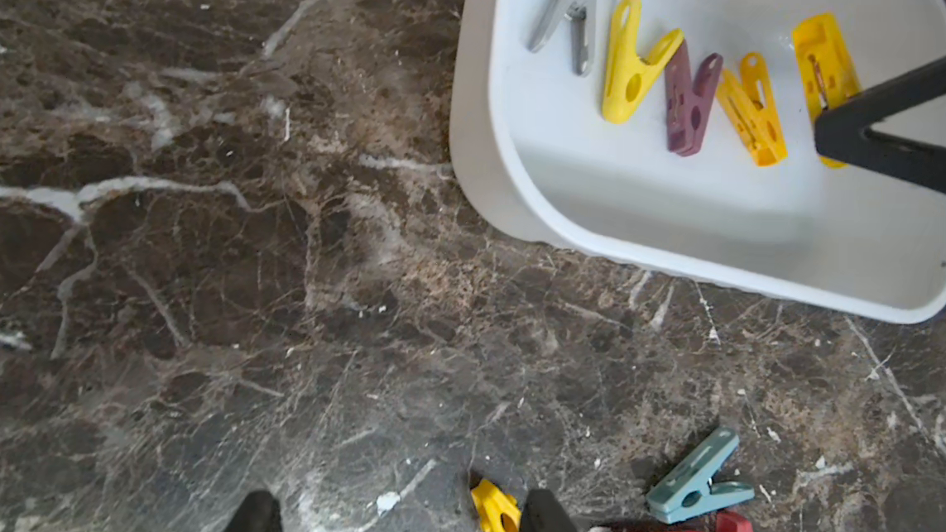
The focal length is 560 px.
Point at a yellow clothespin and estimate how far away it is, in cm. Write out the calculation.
Location: (826, 63)
Edge pixels: (809, 18), (836, 107)
Size in the image = √((836 - 809)² + (107 - 18)²) = 93 px
True size ≈ 3.5 cm
Distance from the camera = focal length × true size / size in the image = 560 × 3.5 / 93 = 21.1 cm
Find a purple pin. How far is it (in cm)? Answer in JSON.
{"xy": [688, 94], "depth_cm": 27.2}
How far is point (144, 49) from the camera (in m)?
0.209
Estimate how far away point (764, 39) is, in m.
0.308
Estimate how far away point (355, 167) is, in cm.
23.0
